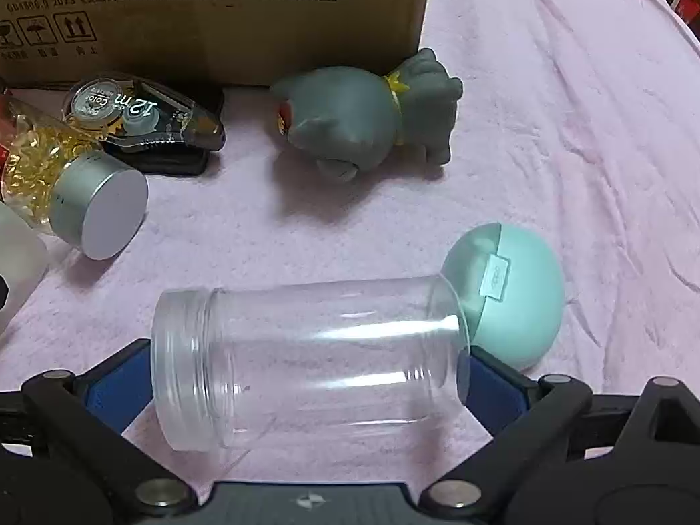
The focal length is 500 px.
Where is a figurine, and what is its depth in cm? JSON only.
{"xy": [346, 117], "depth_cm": 18.4}
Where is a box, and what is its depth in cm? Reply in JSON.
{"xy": [61, 0], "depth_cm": 19.3}
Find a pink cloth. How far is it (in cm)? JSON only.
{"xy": [598, 129], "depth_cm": 23.0}
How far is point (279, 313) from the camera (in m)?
0.12
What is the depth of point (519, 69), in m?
0.25
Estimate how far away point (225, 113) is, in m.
0.23
